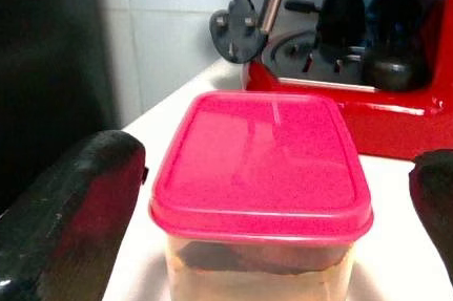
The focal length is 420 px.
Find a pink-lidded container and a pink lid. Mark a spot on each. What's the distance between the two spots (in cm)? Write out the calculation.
Pink-lidded container: pixel (262, 200), depth ≈ 11.5 cm
Pink lid: pixel (262, 167), depth ≈ 13.1 cm
Gap in the image plane ≈ 0.7 cm
Depth gap = 13.1 - 11.5 = 1.6 cm
Distance = √(gap in the image plane² + depth gap²) = √(0.7² + 1.6²) = 1.7 cm
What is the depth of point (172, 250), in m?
0.121
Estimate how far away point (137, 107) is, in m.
0.600
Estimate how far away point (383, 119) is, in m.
0.260
